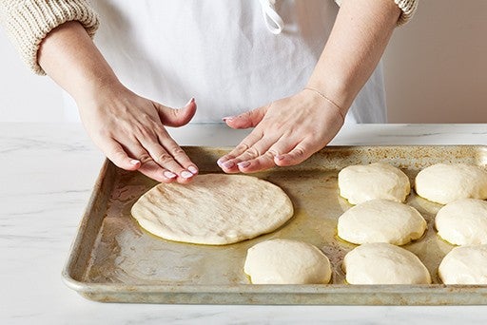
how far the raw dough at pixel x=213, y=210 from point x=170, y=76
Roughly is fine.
The distance is about 1 foot.

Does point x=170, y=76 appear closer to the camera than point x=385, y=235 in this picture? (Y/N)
N

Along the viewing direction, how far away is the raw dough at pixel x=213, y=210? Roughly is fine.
Its depth is about 4 feet.

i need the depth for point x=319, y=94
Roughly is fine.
5 feet from the camera.

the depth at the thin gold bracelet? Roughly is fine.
Around 5 feet.

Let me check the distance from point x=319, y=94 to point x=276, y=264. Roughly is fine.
About 1 foot.

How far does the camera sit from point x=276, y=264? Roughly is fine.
Around 4 feet.

